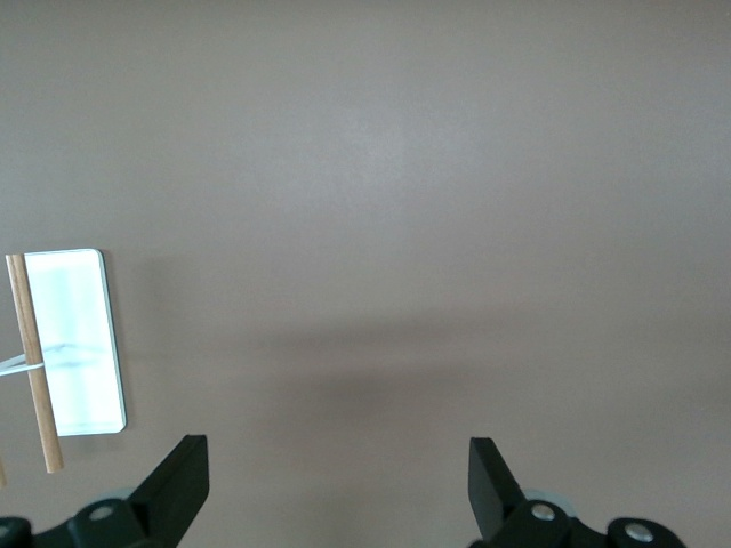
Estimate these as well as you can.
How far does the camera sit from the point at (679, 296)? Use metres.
0.542 metres.
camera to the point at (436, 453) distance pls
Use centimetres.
57.5 centimetres.
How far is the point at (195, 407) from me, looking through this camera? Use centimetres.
57.5 centimetres.
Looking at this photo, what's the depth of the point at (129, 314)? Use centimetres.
56.1 centimetres.
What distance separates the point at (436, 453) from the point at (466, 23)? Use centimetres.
52.9 centimetres.
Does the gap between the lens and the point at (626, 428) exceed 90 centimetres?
No.
